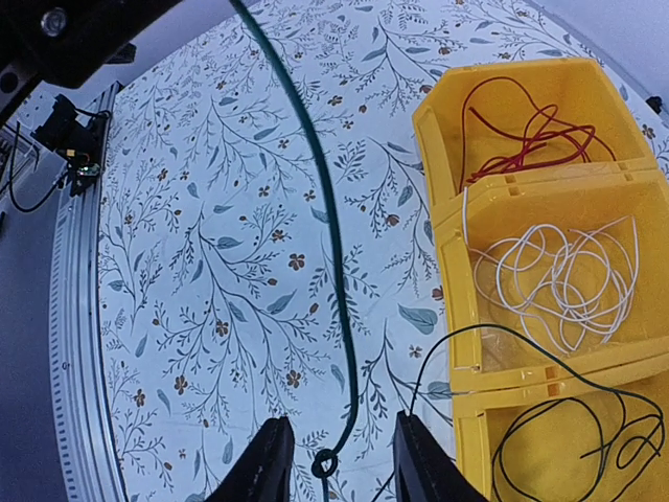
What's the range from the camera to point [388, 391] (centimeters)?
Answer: Around 25.6 centimeters.
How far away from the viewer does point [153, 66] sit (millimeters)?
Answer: Somewhere near 654 millimeters.
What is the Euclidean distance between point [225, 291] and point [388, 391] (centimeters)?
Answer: roughly 18.0 centimeters
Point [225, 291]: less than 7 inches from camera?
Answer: No
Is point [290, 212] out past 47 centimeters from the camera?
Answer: No
